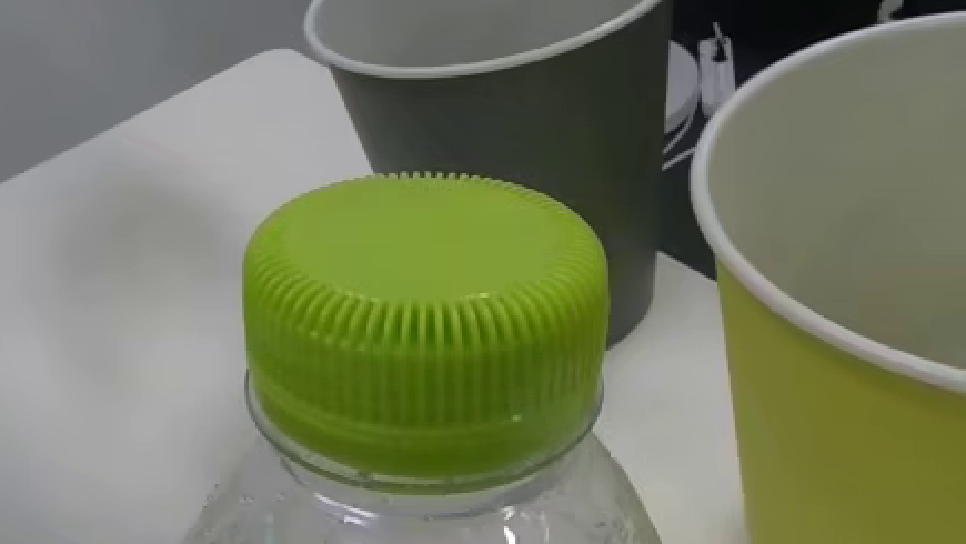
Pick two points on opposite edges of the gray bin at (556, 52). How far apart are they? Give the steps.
True span ≈ 17.6 cm
Opposite edges: (342, 97), (663, 129)
Apparent span = √((663 − 342)² + (129 − 97)²) = 323 px
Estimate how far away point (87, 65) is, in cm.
178.4
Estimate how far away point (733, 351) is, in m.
0.320
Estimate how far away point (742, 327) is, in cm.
29.2
